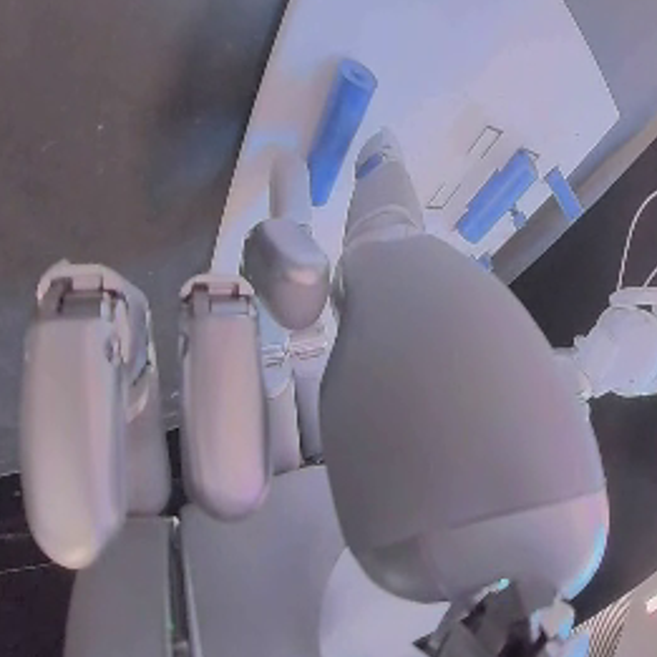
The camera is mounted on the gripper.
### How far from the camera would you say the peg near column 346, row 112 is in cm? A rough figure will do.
10

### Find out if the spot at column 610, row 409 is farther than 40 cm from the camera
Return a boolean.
true

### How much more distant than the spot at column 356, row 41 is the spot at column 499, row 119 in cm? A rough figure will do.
7

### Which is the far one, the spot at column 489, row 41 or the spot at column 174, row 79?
spot at column 489, row 41

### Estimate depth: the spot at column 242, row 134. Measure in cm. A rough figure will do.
11

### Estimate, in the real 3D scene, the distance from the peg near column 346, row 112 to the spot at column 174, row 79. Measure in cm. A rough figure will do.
5

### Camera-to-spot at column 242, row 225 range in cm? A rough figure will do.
15

